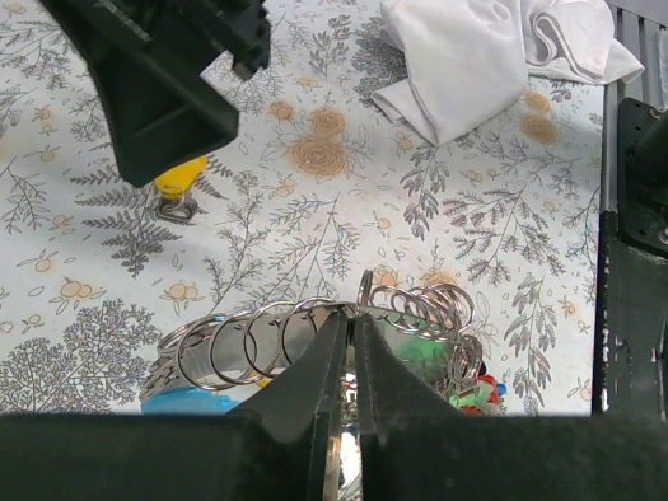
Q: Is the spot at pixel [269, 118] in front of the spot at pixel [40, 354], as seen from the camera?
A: no
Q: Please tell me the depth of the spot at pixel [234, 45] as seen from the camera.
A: approximately 0.217 m
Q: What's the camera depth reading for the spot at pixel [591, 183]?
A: approximately 0.425 m
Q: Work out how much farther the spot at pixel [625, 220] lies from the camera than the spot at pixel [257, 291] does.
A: approximately 0.079 m
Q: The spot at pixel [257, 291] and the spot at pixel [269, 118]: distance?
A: approximately 0.158 m
